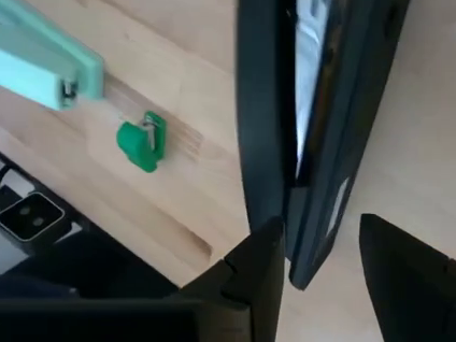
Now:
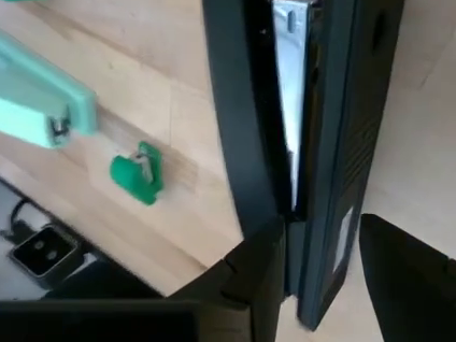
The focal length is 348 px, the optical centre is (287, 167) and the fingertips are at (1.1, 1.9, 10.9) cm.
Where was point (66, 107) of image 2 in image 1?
[76, 71]
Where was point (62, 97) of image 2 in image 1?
[73, 61]
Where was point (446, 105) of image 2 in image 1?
[438, 90]
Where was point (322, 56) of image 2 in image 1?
[340, 40]
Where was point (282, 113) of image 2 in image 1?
[295, 90]
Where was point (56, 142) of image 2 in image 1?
[64, 105]
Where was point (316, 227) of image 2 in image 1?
[316, 198]
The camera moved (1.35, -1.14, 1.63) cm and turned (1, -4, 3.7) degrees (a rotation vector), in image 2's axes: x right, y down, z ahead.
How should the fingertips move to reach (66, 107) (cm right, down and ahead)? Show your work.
Same point in image 1: (76, 71)
Lens distortion: small
With the camera's turn undone = (76, 71) rotated by (-1, 4, -3.7) degrees = (103, 94)
Parallax in x = 103 - 66 = 37 px
Pixels from centre = 103 - 287 = -184 px
Depth = (focal length · move right - pixels from centre · move ahead) / parallax = (348 · 1.35 - (-184) · 1.63) / 37 = (469.8 - (-299.92)) / 37 = 769.72 / 37 = 20.8 cm
Right of the camera ≈ -13.4 cm
Down from the camera ≈ -3.7 cm
From the fingertips = (right, down, depth) - fingertips = (-13.4, -3.7, 20.8) - (1.1, 1.9, 10.9) = (-14.5, -5.6, 9.9) cm
Is that point where the fingertips would close? no
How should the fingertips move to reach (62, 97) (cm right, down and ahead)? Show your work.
Same point in image 1: (73, 61)
Lens distortion: small
With the camera's turn undone = (73, 61) rotated by (-1, 4, -3.7) degrees = (100, 84)
Parallax in x = 100 - 62 = 38 px
Pixels from centre = 100 - 287 = -187 px
Depth = (focal length · move right - pixels from centre · move ahead) / parallax = (348 · 1.35 - (-187) · 1.63) / 38 = (469.8 - (-304.81)) / 38 = 774.61 / 38 = 20.4 cm
Right of the camera = (x - centre x) · depth / focal length = (62 - 287) · 20.4 / 348 = -13.2 cm
Down from the camera = (y - centre y) · depth / focal length = (97 - 167) · 20.4 / 348 = -4.1 cm
From the fingertips = (right, down, depth) - fingertips = (-13.2, -4.1, 20.4) - (1.1, 1.9, 10.9) = (-14.3, -6.0, 9.5) cm
Is that point where the fingertips would close? no
